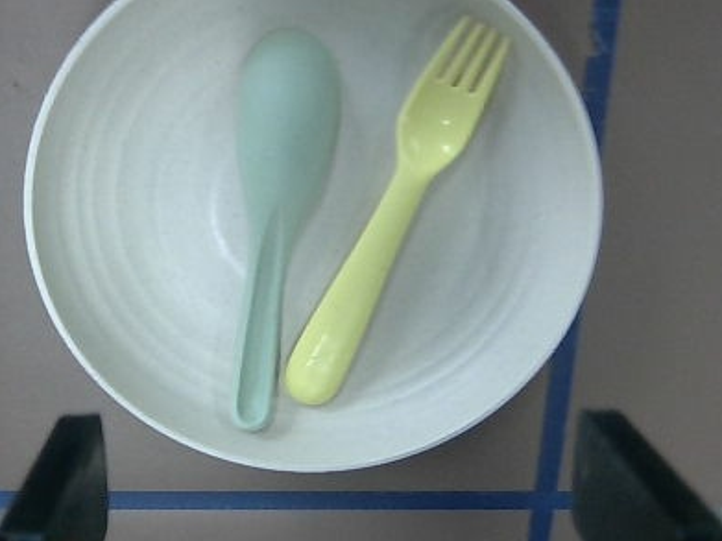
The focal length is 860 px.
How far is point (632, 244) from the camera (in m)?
0.333
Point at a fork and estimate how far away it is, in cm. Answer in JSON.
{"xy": [444, 106], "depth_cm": 30.3}
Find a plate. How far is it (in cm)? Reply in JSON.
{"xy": [133, 192], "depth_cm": 31.6}
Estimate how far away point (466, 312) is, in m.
0.344
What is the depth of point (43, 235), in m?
0.303
